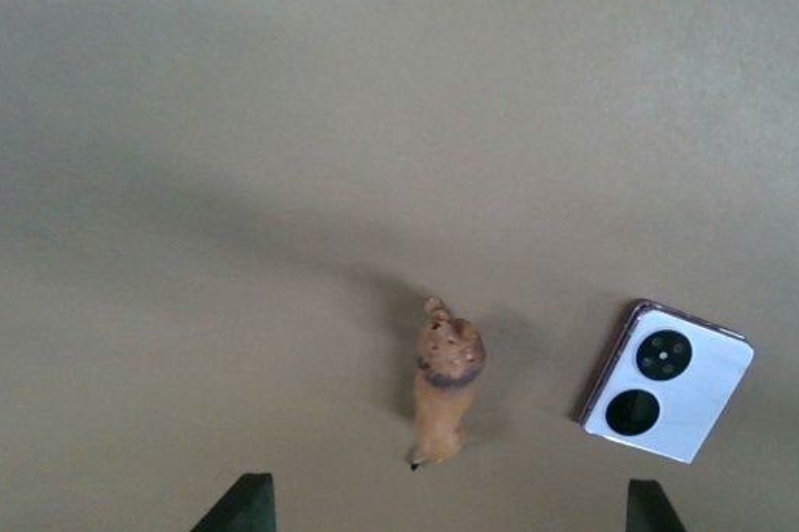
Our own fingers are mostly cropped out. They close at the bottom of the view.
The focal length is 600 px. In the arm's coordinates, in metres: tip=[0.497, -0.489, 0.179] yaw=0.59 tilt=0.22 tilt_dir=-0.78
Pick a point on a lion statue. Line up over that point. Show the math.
Lion statue: at (446, 382)
Going straight down, the gripper lands at: (455, 357)
Error right in the picture ≈ -0.004 m
Error up in the picture ≈ -0.014 m
Picture right, in the arm's axes = (cos(yaw), sin(yaw)) = (cos(0.59), sin(0.59)) = (0.831, 0.556)
Picture up, in the arm's axes = (-sin(yaw), cos(yaw)) = (-0.556, 0.831)
Move = error right × picture right + error up × picture up = -0.004 × (0.831, 0.556) + (-0.014) × (-0.556, 0.831) = (0.004, -0.014) m
Target = tip + move = (0.497, -0.489) + (0.004, -0.014) = (0.501, -0.503) m
Length of the move = √(0.004² + (-0.014)²) = 0.015 m
Lined up already (within 0.02 m)? 0.015 < 0.02, so yes
